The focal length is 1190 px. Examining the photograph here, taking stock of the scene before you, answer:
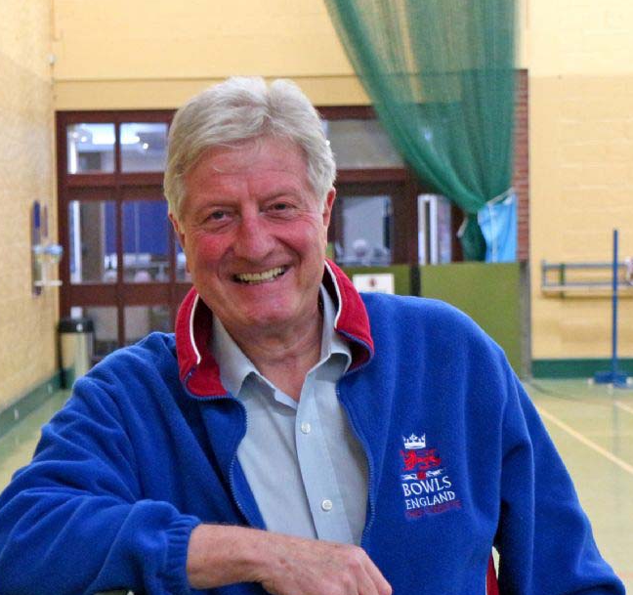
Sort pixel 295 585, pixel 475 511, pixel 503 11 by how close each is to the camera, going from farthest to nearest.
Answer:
pixel 503 11 > pixel 475 511 > pixel 295 585

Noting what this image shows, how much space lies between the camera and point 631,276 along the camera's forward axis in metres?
10.8

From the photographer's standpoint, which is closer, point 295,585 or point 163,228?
point 295,585

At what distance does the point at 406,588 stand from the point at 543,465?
12.1 inches

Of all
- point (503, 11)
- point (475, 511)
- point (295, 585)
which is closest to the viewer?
point (295, 585)

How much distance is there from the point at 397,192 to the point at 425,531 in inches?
385

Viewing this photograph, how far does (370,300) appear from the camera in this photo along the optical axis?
1844 millimetres

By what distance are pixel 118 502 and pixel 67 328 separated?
9643 mm

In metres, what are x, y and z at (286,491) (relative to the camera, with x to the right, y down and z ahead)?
(-0.04, 0.27, 1.66)

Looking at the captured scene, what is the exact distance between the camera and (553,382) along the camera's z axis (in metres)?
11.0

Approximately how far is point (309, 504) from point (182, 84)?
32.1 feet

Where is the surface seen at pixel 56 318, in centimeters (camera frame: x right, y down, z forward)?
(-242, 20, 1107)

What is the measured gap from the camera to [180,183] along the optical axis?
5.61 ft

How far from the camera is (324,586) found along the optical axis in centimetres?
142

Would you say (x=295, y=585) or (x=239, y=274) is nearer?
(x=295, y=585)

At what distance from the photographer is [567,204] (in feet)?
36.2

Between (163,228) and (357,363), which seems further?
(163,228)

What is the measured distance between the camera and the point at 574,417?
8.79m

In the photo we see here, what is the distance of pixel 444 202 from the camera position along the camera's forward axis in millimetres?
11338

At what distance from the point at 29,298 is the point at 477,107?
4146 millimetres

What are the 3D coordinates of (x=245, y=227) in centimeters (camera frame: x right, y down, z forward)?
(-10, -10, 170)

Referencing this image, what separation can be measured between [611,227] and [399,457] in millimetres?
9671

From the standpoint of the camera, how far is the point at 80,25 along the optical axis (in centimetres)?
1096
